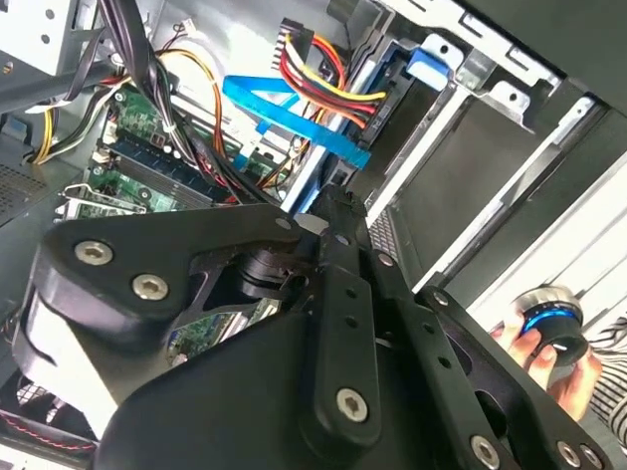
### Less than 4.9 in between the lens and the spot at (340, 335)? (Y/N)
Y.

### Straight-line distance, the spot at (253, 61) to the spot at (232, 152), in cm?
7.4 cm.

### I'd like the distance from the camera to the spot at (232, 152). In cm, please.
30.2 cm.

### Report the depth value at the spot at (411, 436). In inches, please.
2.8 in.

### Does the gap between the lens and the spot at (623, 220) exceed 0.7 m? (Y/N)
N.

